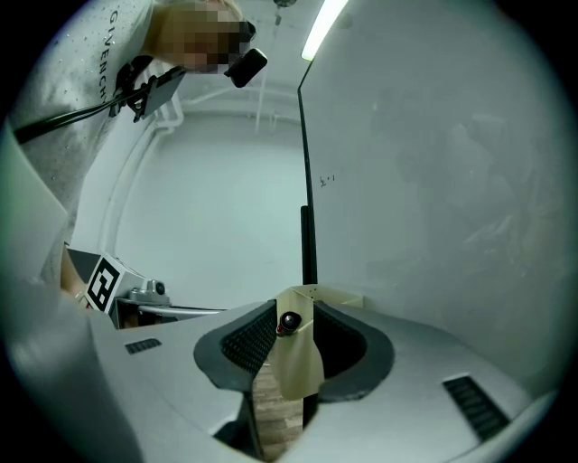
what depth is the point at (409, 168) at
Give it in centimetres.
Depth: 10.1 cm.

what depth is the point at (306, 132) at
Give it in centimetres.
Depth: 33.1 cm.

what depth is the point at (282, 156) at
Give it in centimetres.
Depth: 186.7 cm.

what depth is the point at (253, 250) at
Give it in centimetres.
Depth: 149.2 cm.

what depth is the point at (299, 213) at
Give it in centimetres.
Depth: 172.2 cm.

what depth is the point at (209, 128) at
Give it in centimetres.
Depth: 167.0 cm.

